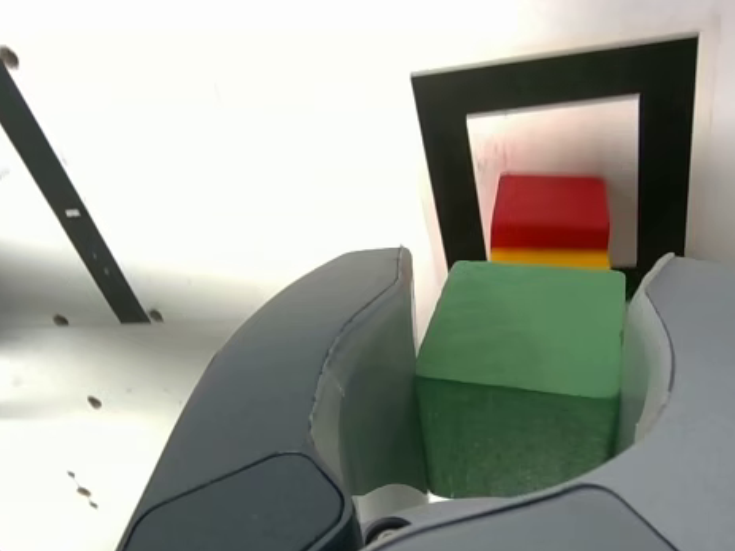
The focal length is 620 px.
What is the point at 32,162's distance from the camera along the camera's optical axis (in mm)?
301

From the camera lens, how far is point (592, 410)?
0.107 metres

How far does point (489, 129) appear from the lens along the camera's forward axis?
0.234 meters

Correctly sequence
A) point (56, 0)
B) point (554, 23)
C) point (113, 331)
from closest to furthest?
1. point (554, 23)
2. point (56, 0)
3. point (113, 331)

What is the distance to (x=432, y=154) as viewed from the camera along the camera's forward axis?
0.808ft

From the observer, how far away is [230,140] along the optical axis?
267mm

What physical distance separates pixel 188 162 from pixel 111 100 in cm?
3.8

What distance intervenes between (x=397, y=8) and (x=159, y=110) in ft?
0.363

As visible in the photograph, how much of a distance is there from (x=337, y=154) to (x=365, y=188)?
18 millimetres

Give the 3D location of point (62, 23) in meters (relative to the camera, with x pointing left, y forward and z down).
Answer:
(0.119, 0.257, -0.099)

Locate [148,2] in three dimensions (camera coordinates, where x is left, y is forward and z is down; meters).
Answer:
(0.081, 0.242, -0.102)

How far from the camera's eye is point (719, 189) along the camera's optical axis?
0.733 feet

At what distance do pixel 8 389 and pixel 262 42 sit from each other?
1.021ft

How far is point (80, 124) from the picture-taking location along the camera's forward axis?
11.10 inches

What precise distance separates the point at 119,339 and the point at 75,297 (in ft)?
0.106

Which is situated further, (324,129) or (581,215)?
(324,129)

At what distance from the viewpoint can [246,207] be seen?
28.4cm

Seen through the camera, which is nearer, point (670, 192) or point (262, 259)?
point (670, 192)

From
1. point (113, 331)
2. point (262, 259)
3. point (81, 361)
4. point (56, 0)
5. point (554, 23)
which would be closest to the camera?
point (554, 23)

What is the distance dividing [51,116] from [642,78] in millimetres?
243

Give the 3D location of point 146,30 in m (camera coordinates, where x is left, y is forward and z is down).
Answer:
(0.084, 0.249, -0.094)

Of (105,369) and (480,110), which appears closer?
(480,110)

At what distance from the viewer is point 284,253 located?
294 mm
